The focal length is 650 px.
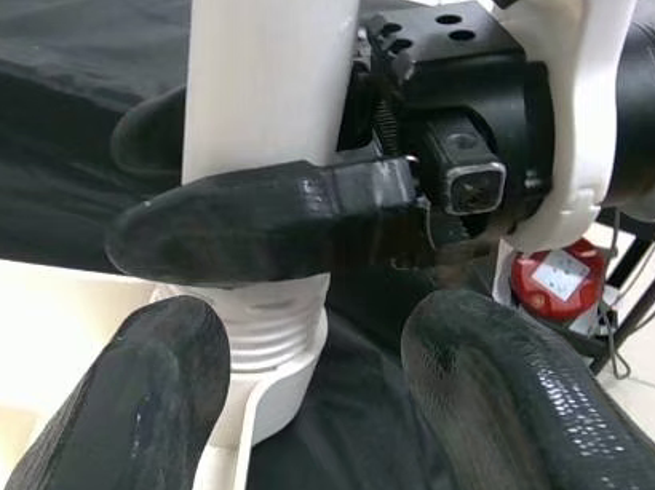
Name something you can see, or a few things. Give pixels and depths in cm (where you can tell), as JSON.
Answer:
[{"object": "socket", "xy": [264, 364]}, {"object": "white leg", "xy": [264, 99], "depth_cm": 14.4}]

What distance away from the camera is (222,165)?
0.495ft

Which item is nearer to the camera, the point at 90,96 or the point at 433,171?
the point at 433,171

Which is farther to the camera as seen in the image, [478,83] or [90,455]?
[478,83]

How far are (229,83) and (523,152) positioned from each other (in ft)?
0.217

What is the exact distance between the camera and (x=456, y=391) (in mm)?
82

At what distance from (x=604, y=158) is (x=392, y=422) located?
12.2 centimetres

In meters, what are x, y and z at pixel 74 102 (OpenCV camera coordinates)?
(-0.117, -0.066, 0.296)

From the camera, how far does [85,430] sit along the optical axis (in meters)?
0.062

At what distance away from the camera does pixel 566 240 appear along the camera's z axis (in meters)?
0.159

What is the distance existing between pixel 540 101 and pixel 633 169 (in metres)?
0.038

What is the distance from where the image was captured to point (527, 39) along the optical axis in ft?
0.488

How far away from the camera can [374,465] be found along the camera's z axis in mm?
215

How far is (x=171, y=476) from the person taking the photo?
6.6 centimetres

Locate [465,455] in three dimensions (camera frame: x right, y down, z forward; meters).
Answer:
(0.017, 0.026, 0.079)

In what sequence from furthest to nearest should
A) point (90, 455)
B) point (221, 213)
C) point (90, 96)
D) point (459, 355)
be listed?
1. point (90, 96)
2. point (221, 213)
3. point (459, 355)
4. point (90, 455)

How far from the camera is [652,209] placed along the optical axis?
7.07 inches

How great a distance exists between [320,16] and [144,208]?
5.5cm
